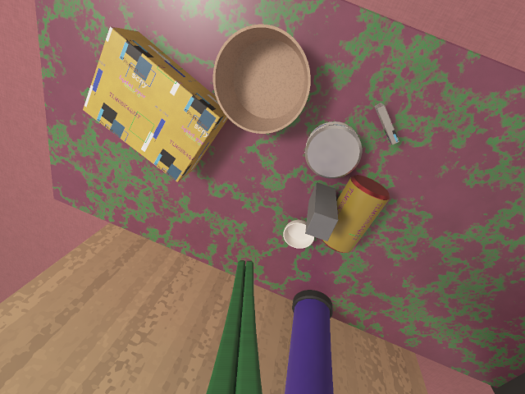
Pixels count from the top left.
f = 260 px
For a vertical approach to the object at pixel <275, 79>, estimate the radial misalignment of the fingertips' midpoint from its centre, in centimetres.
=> 9.0
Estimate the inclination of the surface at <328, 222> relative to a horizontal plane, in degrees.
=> 1
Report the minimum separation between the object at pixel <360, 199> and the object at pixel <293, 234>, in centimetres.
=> 1.3
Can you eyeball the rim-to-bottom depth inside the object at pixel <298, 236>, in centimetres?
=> 1.9
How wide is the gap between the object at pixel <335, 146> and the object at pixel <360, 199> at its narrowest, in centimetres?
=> 0.9
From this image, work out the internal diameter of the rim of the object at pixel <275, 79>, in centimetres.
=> 12.8
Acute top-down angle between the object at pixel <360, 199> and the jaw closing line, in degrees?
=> 70
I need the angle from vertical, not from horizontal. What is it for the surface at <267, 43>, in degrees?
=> 89
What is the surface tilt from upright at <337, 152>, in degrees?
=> 90
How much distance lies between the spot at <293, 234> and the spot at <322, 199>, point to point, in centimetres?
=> 13.3
